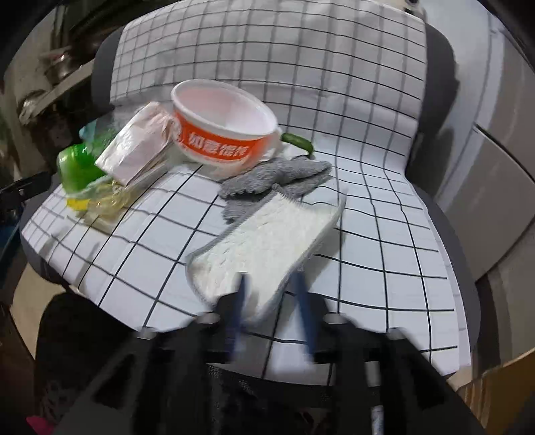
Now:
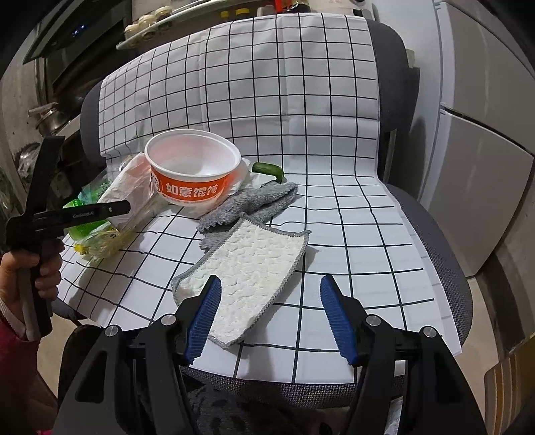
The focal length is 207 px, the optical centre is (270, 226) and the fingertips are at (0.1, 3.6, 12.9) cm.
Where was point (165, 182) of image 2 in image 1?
[189, 130]
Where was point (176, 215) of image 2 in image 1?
[193, 174]
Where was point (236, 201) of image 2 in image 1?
[270, 169]
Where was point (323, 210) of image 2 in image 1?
[354, 197]
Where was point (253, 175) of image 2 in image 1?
[285, 145]
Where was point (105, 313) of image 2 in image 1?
[98, 284]
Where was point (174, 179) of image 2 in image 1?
[201, 129]
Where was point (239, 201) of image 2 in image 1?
[272, 170]
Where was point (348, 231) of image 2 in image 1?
[380, 225]
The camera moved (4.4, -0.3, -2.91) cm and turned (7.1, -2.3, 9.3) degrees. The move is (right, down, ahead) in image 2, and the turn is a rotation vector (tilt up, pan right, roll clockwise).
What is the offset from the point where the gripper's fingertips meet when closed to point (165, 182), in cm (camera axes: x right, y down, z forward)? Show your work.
Match in image 1: (189, 130)
Lens distortion: too large to triangulate
Depth ≈ 24.2 cm
Right of the camera ≈ -13.9 cm
Down from the camera ≈ -5.8 cm
Offset = (right, down, depth) - fingertips = (-13.9, -5.8, 24.2) - (0.1, 3.6, 12.9) = (-14.0, -9.4, 11.3) cm
Would closing now pinch that exact spot? no
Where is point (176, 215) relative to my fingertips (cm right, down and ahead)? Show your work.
Match in image 1: (193, 174)
Lens distortion: too large to triangulate
Depth ≈ 29.3 cm
Right of the camera ≈ -14.4 cm
Down from the camera ≈ -1.6 cm
Offset = (right, down, depth) - fingertips = (-14.4, -1.6, 29.3) - (0.1, 3.6, 12.9) = (-14.5, -5.2, 16.4) cm
Would closing now pinch that exact spot? no
